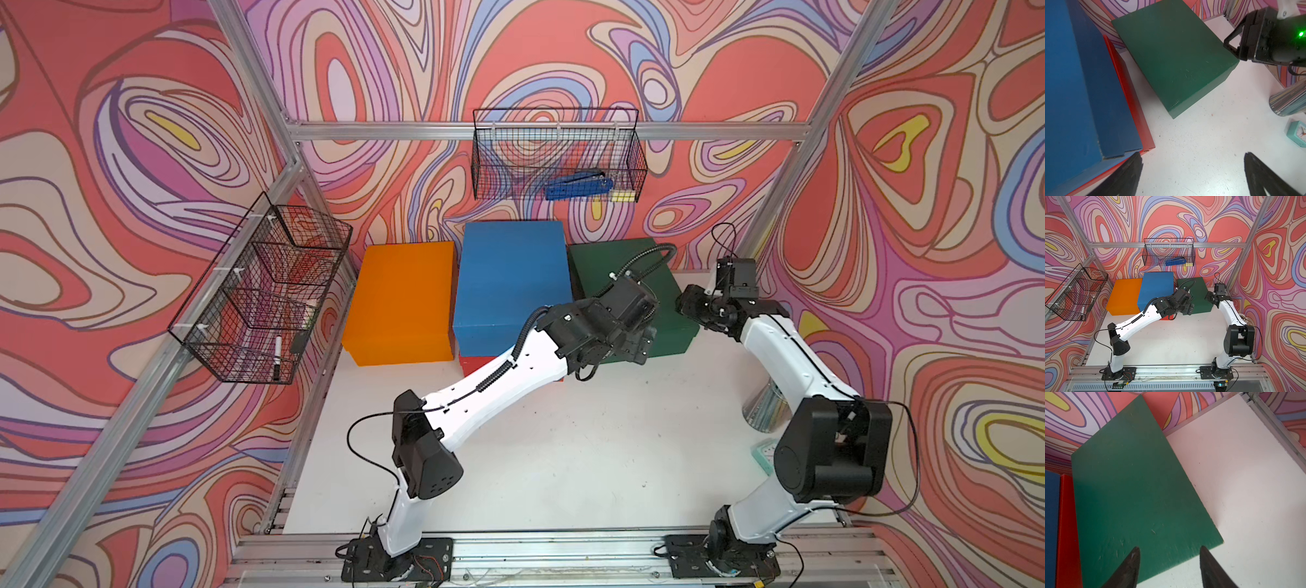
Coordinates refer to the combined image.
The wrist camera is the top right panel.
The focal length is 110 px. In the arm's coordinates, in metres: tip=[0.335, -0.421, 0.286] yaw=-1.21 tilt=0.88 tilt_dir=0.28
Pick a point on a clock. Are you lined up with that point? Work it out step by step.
Clock: pixel (1300, 133)
Going straight down, the gripper lands at: (1182, 150)
Offset right in the picture ≈ 0.378 m
Offset up in the picture ≈ 0.044 m
Picture right, in the arm's axes = (cos(yaw), sin(yaw)) = (cos(-1.21), sin(-1.21)) = (0.353, -0.936)
Picture up, in the arm's axes = (-sin(yaw), cos(yaw)) = (0.936, 0.353)
Move = offset right * picture right + offset up * picture up = 0.378 * (0.353, -0.936) + 0.044 * (0.936, 0.353) = (0.175, -0.338) m
Target = tip + move = (0.335, -0.421) + (0.175, -0.338) = (0.510, -0.759) m
Distance to move = sqrt(0.175^2 + (-0.338)^2) = 0.381 m
Lined up (within 0.02 m)? 0.381 >= 0.02, so no
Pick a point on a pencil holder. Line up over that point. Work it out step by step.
Pencil holder: pixel (1298, 101)
Going straight down, the gripper lands at: (1182, 150)
Offset right in the picture ≈ 0.328 m
Offset up in the picture ≈ 0.121 m
Picture right, in the arm's axes = (cos(yaw), sin(yaw)) = (cos(-1.21), sin(-1.21)) = (0.353, -0.936)
Picture up, in the arm's axes = (-sin(yaw), cos(yaw)) = (0.936, 0.353)
Move = offset right * picture right + offset up * picture up = 0.328 * (0.353, -0.936) + 0.121 * (0.936, 0.353) = (0.229, -0.264) m
Target = tip + move = (0.335, -0.421) + (0.229, -0.264) = (0.564, -0.685) m
Distance to move = sqrt(0.229^2 + (-0.264)^2) = 0.349 m
Lined up before the move (within 0.02 m)? 0.349 >= 0.02, so no
